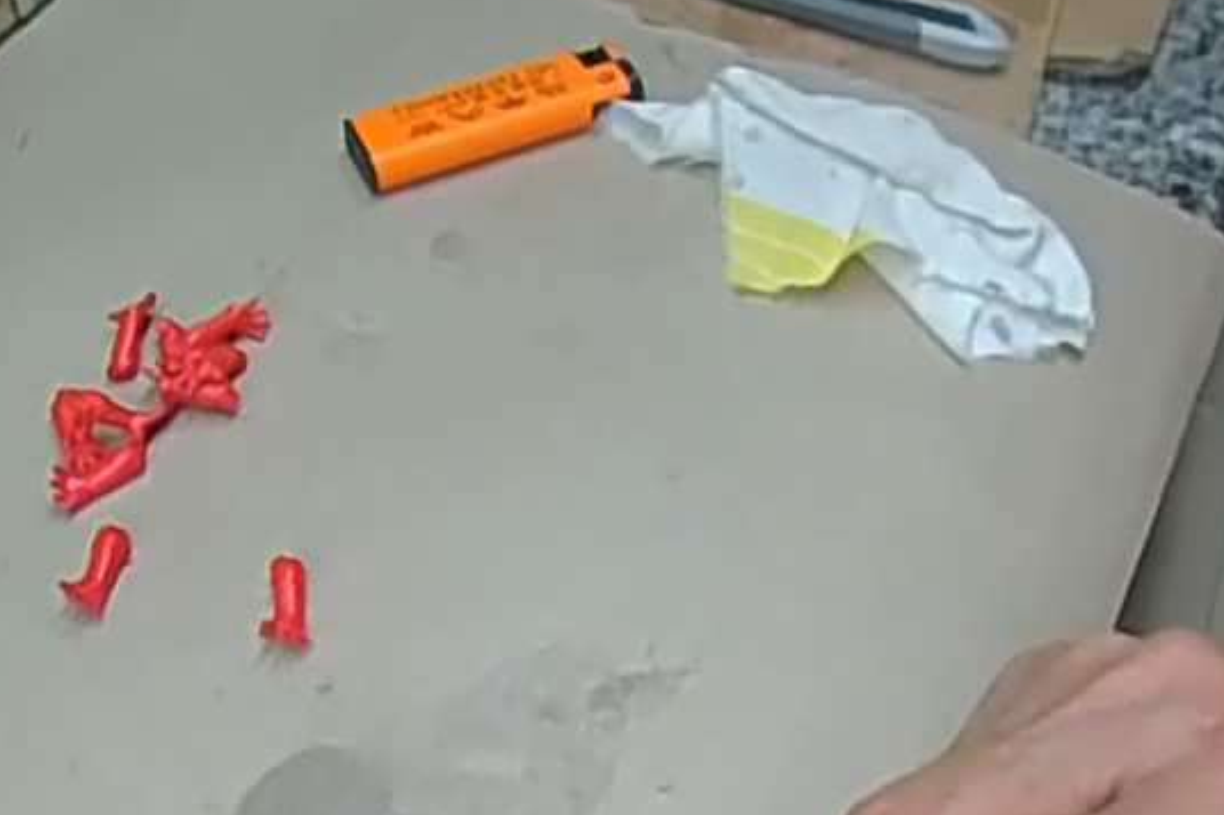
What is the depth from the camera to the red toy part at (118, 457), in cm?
38.2
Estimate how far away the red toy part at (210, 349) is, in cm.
39.2
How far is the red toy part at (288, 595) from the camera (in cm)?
35.2
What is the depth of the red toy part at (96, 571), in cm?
36.0
